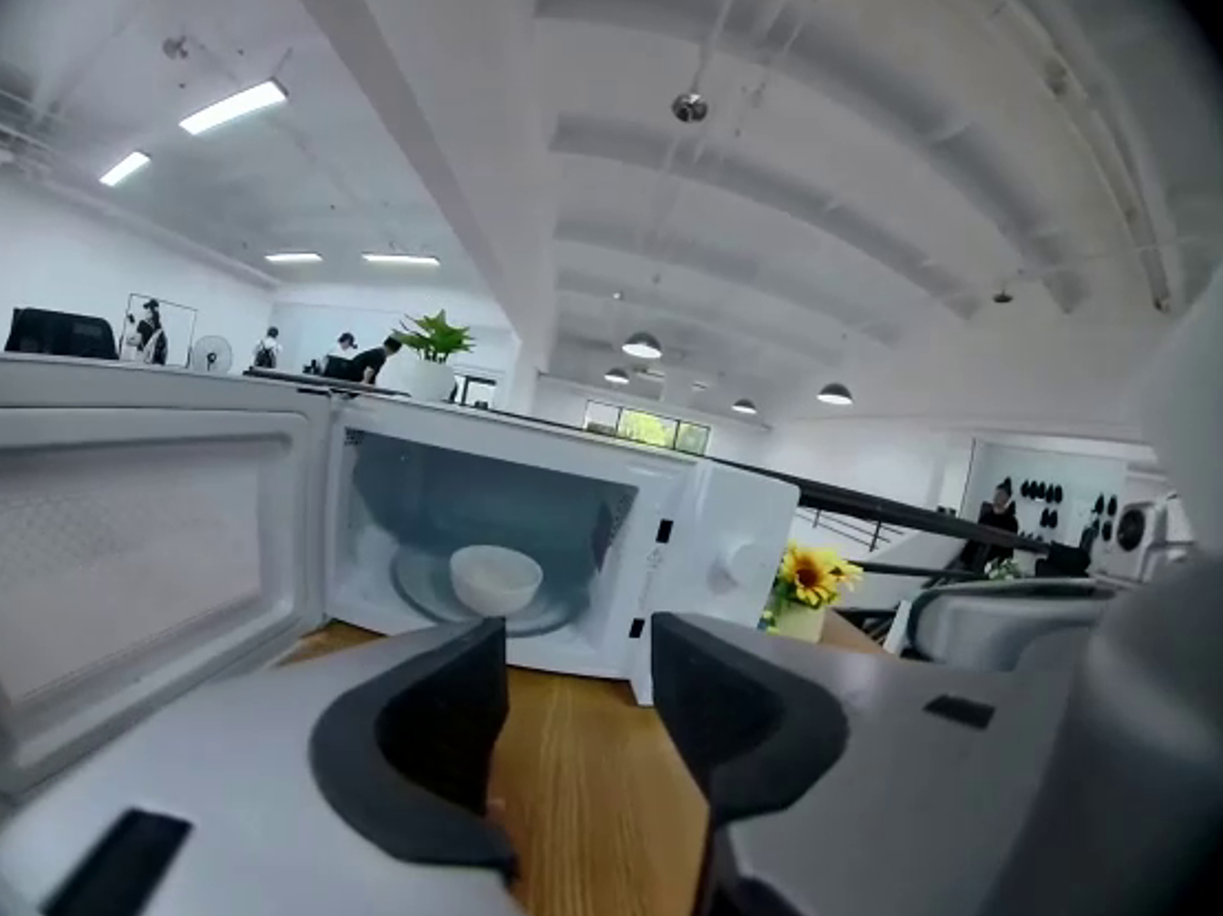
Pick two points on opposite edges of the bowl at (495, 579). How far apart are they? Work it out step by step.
Actual size ≈ 9.5 cm
Opposite edges: (451, 581), (541, 581)
Apparent size = 541 - 451 = 90 px
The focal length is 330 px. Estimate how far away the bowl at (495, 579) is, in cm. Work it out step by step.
Distance from the camera = focal length · actual size / apparent size = 330 · 9.5 / 90 = 34.8 cm
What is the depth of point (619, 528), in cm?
34.5
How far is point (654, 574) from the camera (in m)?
0.305
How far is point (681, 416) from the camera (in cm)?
597.2
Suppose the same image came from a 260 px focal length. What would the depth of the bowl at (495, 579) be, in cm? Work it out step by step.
Distance from the camera = focal length · actual size / apparent size = 260 · 9.5 / 90 = 27.4 cm
